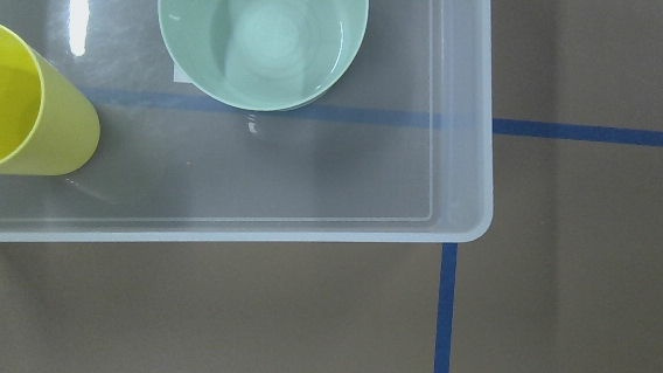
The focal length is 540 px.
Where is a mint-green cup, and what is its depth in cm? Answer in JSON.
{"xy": [263, 35], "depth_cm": 35.1}
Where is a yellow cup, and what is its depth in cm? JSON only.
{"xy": [50, 129], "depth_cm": 28.9}
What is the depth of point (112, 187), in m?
0.349
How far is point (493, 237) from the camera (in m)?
0.355
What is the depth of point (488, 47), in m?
0.261
